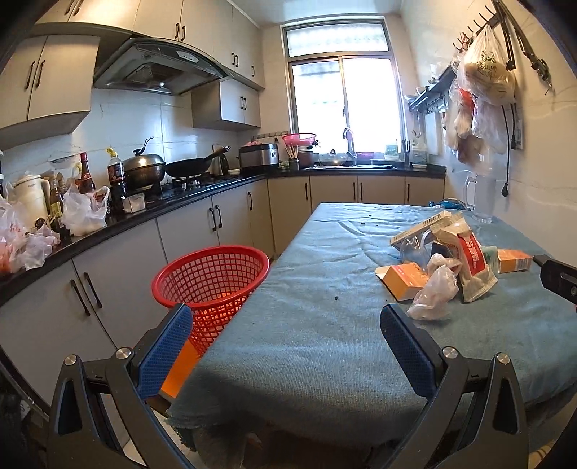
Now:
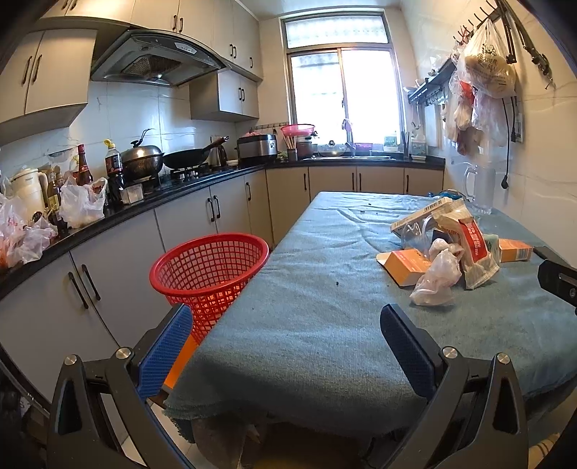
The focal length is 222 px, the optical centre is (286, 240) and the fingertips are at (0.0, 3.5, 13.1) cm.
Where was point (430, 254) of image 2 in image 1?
[428, 269]
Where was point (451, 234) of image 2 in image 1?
[449, 247]
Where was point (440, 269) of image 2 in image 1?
[437, 285]
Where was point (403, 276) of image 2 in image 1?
[401, 291]
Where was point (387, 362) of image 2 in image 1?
[382, 376]
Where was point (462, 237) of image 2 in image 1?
[461, 251]
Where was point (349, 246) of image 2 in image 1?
[348, 259]
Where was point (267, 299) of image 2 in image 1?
[267, 313]
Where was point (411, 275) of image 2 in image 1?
[409, 290]
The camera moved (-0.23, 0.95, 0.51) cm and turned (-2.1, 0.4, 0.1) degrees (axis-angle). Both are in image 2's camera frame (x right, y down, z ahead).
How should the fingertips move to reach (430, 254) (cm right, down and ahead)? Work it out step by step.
In image 1: (428, 269)
Lens distortion: too large to triangulate
Estimated depth ≈ 22.6 cm
Right of the camera ≈ 17.2 cm
Down from the camera ≈ 1.7 cm
Offset = (right, down, depth) − fingertips = (17.2, 1.7, 22.6) − (0.0, 3.5, 13.1) = (17.2, -1.8, 9.5) cm
Between the fingers? no
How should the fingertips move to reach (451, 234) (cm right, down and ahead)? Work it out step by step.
In image 1: (449, 247)
Lens distortion: too large to triangulate
Estimated depth ≈ 24.2 cm
Right of the camera ≈ 22.5 cm
Down from the camera ≈ -0.8 cm
Offset = (right, down, depth) − fingertips = (22.5, -0.8, 24.2) − (0.0, 3.5, 13.1) = (22.5, -4.3, 11.1) cm
Between the fingers? no
